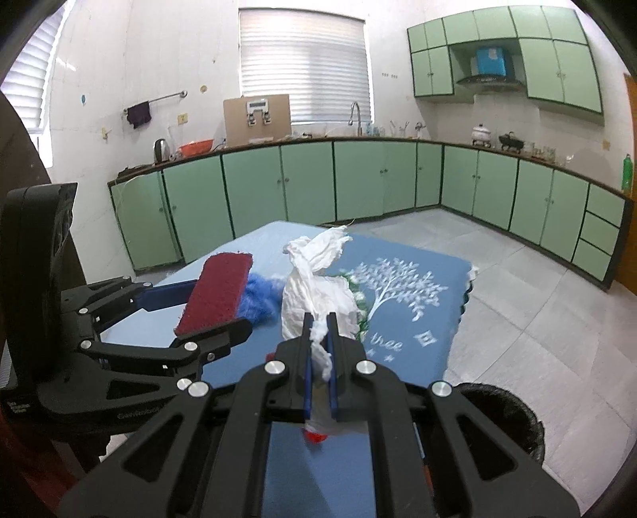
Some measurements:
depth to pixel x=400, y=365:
0.9ft.
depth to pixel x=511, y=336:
2.8ft.
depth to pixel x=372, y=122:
7.7ft.
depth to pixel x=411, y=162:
7.0ft.
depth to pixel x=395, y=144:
6.5ft.
